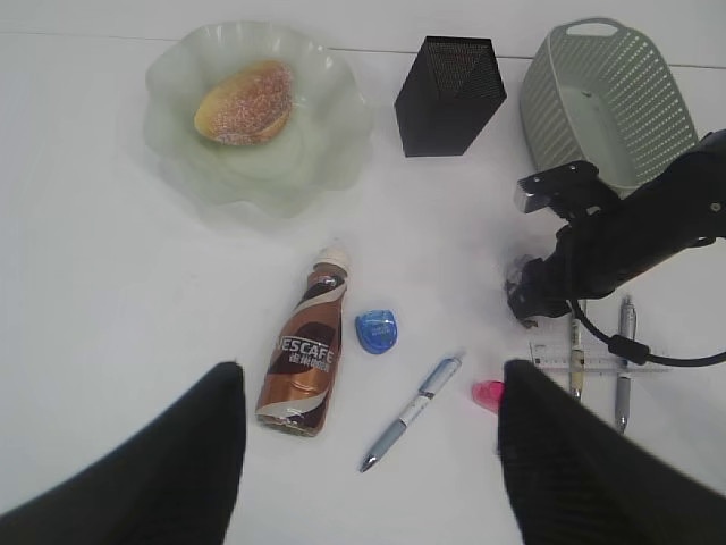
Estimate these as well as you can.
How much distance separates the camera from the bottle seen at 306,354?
roughly 45.7 centimetres
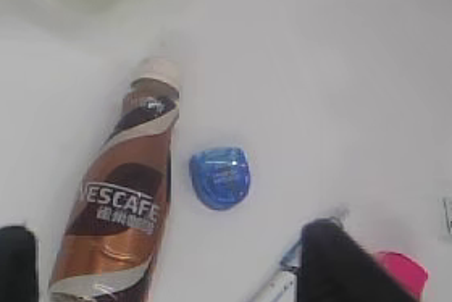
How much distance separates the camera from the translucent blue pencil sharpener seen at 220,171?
roughly 51.4 centimetres
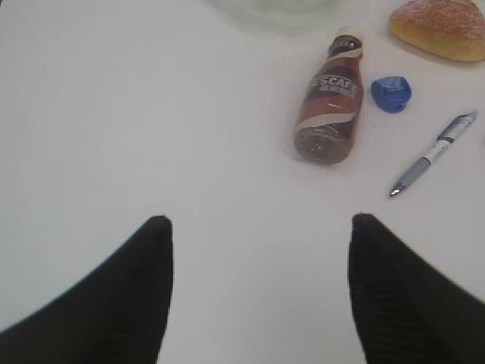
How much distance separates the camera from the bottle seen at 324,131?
roughly 40.6 centimetres
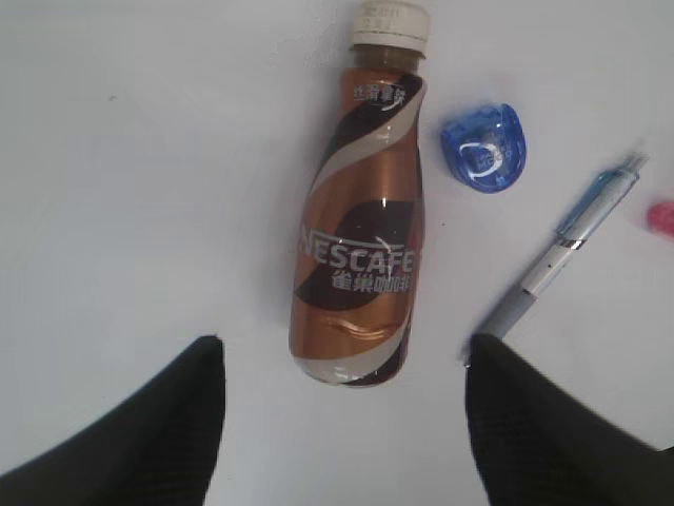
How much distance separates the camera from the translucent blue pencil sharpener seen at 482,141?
roughly 24.5 centimetres
